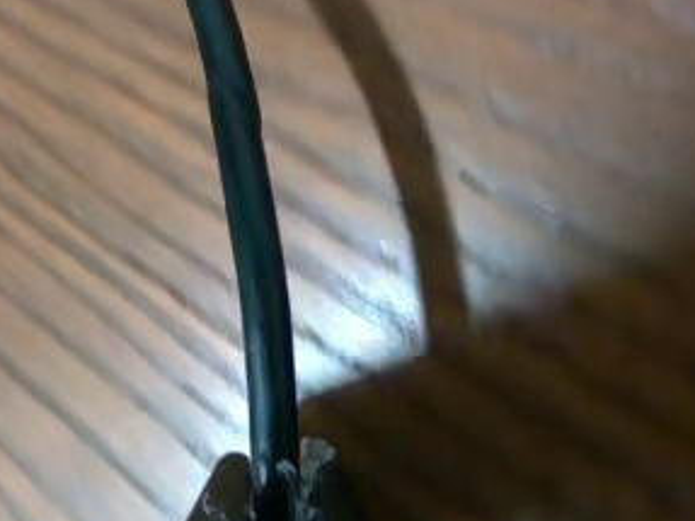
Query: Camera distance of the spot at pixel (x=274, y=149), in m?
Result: 0.093
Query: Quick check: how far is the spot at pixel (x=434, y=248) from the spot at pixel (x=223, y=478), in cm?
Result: 3.4
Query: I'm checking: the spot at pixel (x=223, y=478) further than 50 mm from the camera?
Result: yep
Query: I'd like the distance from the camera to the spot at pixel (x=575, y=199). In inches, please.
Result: 3.1
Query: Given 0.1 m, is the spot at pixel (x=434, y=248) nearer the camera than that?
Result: yep
